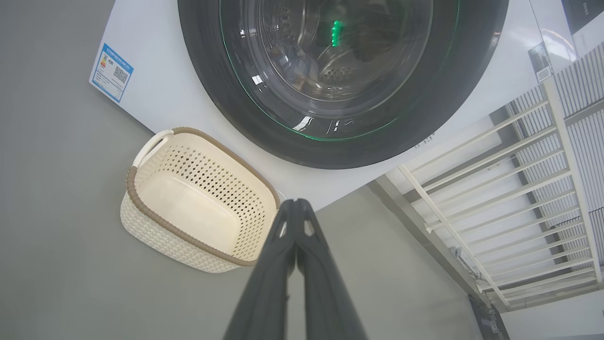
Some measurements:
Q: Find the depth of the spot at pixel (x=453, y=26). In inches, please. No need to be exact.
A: The spot at pixel (x=453, y=26) is at a depth of 12 in.
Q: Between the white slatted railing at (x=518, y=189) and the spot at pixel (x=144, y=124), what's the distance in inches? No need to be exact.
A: The white slatted railing at (x=518, y=189) and the spot at pixel (x=144, y=124) are 77 in apart.
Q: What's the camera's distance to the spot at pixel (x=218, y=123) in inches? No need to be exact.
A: From where the picture was taken, the spot at pixel (x=218, y=123) is about 18 in away.
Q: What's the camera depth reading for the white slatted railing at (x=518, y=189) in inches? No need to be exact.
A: The range from the camera to the white slatted railing at (x=518, y=189) is 56 in.
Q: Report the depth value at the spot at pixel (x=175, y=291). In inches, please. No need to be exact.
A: The distance between the lens and the spot at pixel (x=175, y=291) is 16 in.
